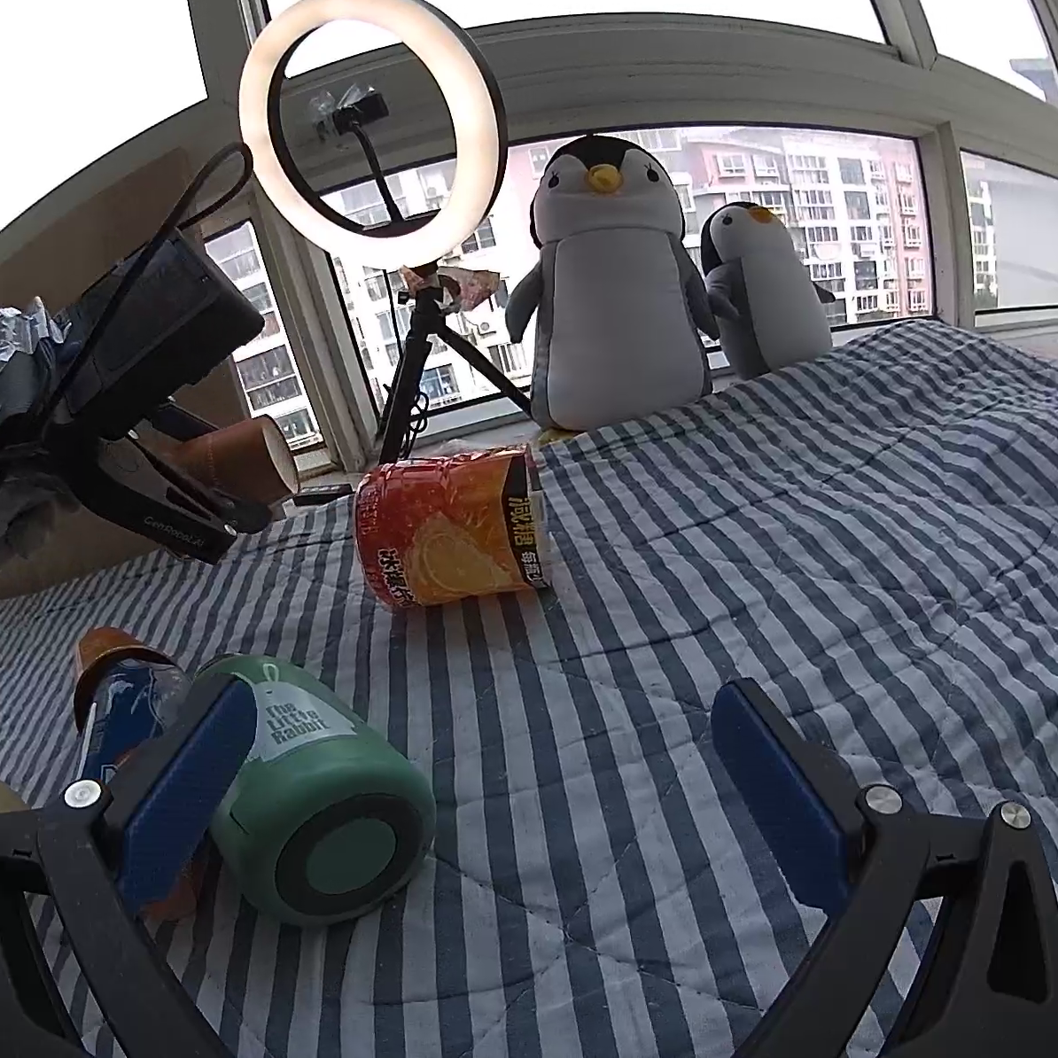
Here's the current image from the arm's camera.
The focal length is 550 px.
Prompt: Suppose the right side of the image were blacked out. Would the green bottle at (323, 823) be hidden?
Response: No.

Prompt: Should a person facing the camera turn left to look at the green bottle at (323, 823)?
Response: No.

